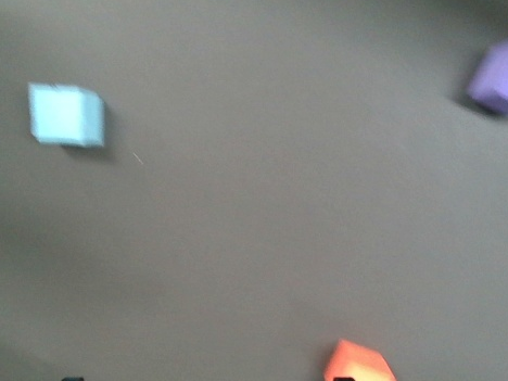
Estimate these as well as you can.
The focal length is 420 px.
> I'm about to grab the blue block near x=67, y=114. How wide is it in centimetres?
8.6 cm, roughly.
